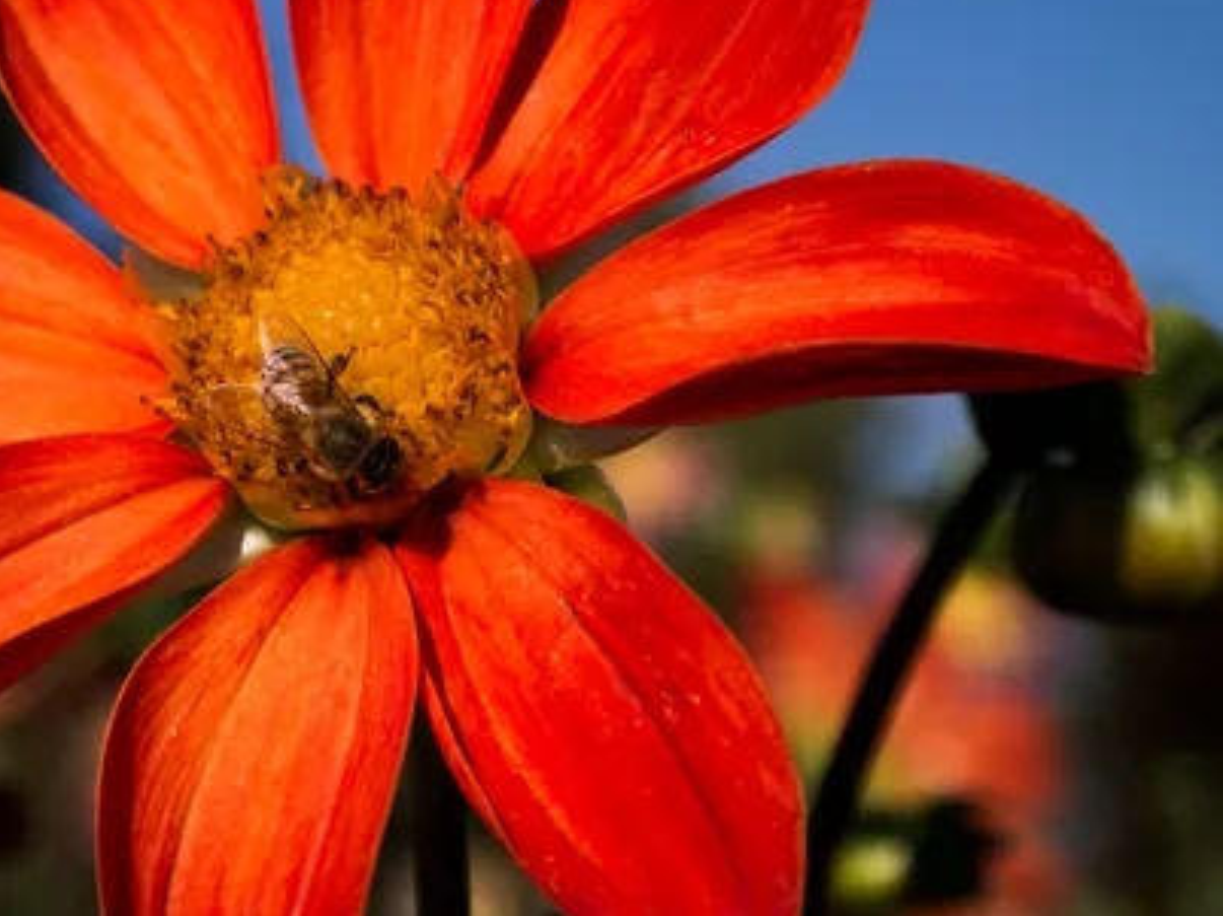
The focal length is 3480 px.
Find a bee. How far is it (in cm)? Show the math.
Pixel: (311, 412)
Opposite edges: (260, 366), (397, 482)
Apparent span = sqrt((397 - 260)**2 + (482 - 366)**2) = 180 px
Actual span ~ 1.3 cm
Distance = focal length * actual span / apparent span = 3480 * 1.3 / 180 = 25.1 cm
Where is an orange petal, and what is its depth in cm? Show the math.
Pixel: (841, 302)
Opposite edges: (530, 339), (1127, 272)
Apparent span = sqrt((1127 - 530)**2 + (339 - 272)**2) = 601 px
Actual span ~ 3.8 cm
Distance = focal length * actual span / apparent span = 3480 * 3.8 / 601 = 22.0 cm
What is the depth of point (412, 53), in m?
0.258
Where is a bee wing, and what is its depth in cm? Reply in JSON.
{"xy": [244, 418], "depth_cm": 25.0}
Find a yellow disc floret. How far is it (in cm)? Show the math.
Pixel: (354, 351)
Opposite edges: (190, 436), (524, 263)
Apparent span = sqrt((524 - 190)**2 + (436 - 263)**2) = 376 px
Actual span ~ 2.7 cm
Distance = focal length * actual span / apparent span = 3480 * 2.7 / 376 = 25.0 cm
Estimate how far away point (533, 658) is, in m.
0.222
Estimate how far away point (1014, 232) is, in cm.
21.8
